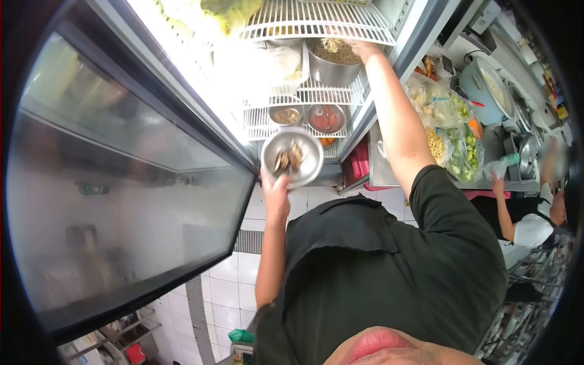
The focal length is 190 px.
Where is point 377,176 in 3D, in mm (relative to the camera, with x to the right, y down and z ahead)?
(336, -49, 694)

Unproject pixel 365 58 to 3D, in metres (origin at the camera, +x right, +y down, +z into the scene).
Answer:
(0.155, -0.278, 0.307)

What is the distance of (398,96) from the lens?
0.951ft

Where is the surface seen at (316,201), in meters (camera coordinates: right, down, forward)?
(0.193, 0.104, 1.561)

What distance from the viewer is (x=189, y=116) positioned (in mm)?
363

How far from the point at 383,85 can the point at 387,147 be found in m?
0.131

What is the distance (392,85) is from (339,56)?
278 millimetres

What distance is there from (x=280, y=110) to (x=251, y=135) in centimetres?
16.5

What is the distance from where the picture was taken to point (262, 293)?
43.4cm

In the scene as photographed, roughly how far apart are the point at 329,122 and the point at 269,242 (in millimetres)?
541

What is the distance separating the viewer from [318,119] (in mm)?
737

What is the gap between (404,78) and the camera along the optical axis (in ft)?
1.006

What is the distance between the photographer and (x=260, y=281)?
43.6cm

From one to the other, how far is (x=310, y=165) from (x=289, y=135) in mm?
97

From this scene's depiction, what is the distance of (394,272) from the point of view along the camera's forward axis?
194 mm

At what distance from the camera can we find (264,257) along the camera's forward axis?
17.38 inches

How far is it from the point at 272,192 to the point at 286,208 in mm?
59

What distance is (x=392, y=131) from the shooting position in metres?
0.323
